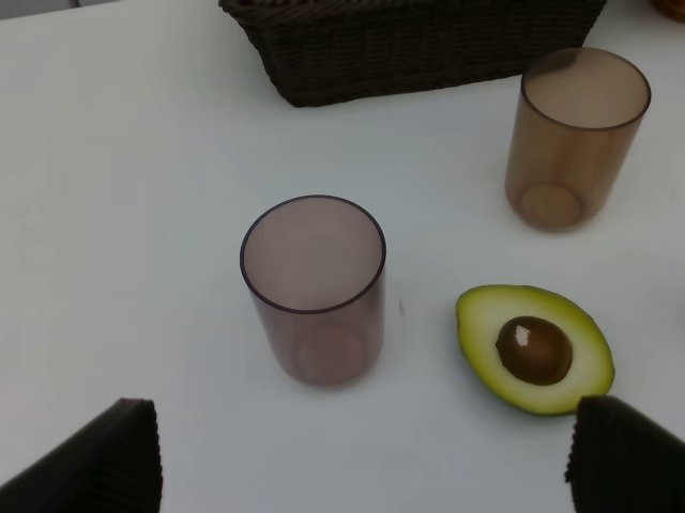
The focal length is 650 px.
Along the camera's viewing axis, the spot at x=50, y=205 is 48 cm out.
The distance from the camera to the halved avocado @ x=534, y=346 is 34 cm.
The dark basket @ x=428, y=44 sits 48 cm from the camera.
